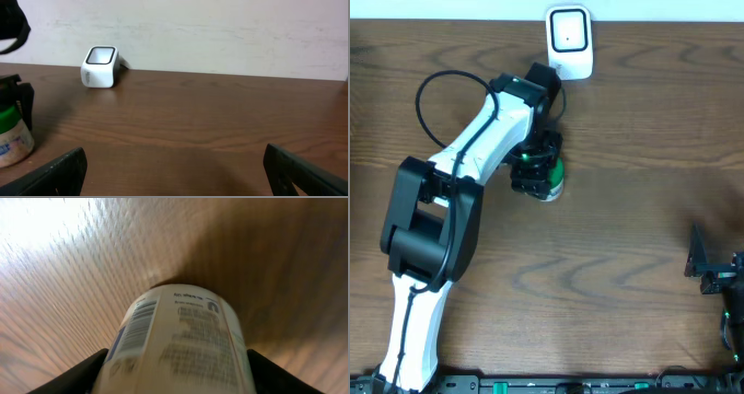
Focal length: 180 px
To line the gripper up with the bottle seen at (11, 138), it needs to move 24 centimetres to the left.
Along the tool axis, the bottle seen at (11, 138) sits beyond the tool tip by 13 centimetres.
